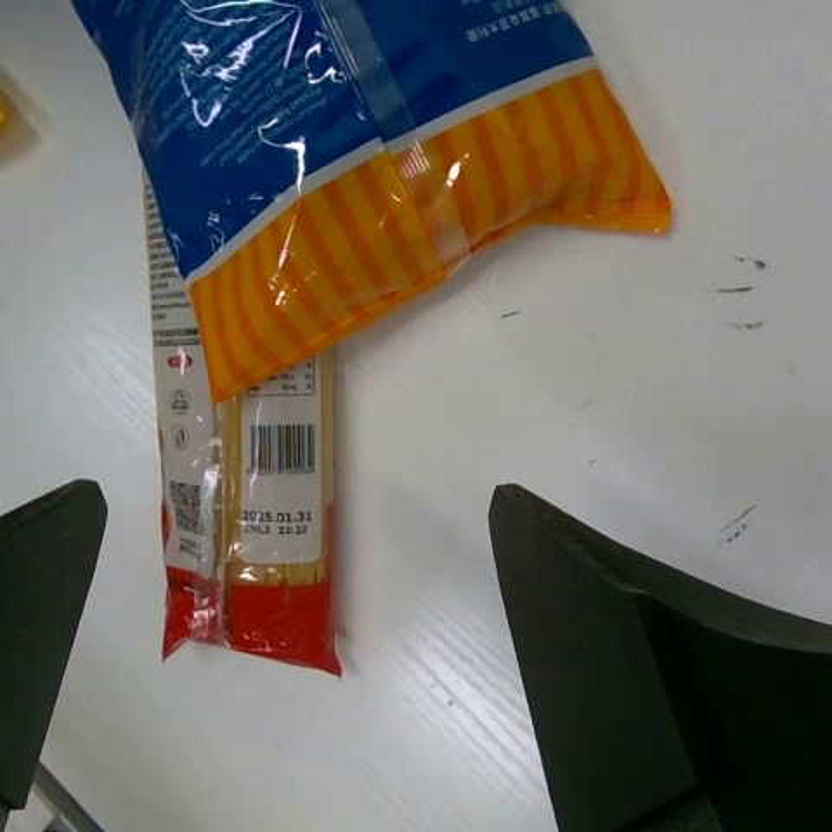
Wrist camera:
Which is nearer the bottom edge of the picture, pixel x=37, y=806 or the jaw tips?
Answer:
Pixel x=37, y=806.
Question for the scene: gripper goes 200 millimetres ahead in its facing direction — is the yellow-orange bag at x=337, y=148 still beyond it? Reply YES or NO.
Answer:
NO.
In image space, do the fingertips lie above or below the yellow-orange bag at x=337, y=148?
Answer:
Below.
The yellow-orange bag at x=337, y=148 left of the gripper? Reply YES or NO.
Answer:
NO.
